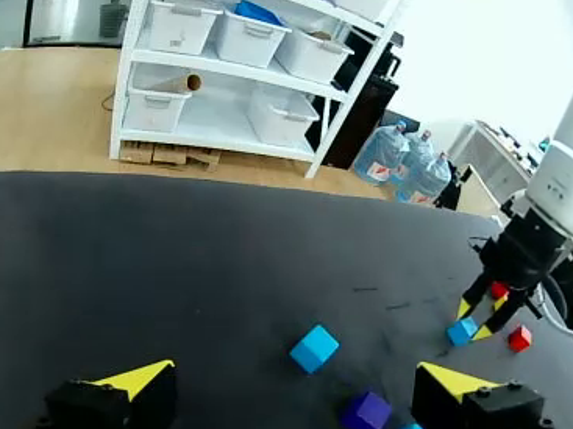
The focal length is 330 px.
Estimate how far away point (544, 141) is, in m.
2.34
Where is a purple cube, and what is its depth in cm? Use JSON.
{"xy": [367, 412], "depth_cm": 26.5}
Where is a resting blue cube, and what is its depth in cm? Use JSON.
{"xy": [319, 345], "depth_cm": 29.5}
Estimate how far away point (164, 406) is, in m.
0.10
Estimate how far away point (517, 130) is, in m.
2.49
